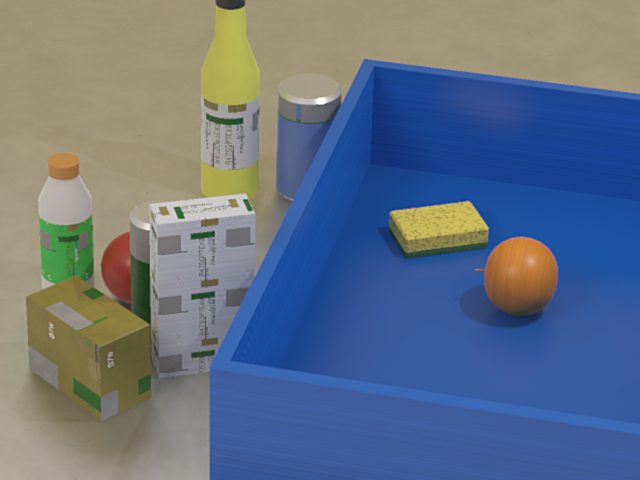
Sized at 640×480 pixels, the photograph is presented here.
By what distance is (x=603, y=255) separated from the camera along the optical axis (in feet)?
7.44

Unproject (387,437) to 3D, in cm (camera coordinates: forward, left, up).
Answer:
(186.3, -5.6, -16.3)

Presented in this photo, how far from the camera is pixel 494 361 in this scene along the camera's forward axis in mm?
2098

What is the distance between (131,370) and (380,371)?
235mm

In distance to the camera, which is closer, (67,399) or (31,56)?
(67,399)

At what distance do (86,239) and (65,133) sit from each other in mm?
335

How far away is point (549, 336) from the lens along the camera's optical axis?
7.012ft

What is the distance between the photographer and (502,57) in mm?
2656

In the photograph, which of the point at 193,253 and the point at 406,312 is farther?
the point at 406,312

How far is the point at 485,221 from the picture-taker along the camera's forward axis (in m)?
2.32

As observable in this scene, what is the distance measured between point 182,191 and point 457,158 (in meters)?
0.29

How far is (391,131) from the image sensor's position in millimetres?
2393

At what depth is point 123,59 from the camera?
262.6cm

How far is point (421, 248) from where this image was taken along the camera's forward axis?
225.0 centimetres

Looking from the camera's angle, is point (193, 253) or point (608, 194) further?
point (608, 194)

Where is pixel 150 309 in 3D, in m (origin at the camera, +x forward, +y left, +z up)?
(2.083, 0.156, -0.064)

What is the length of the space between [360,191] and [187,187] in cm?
18.2
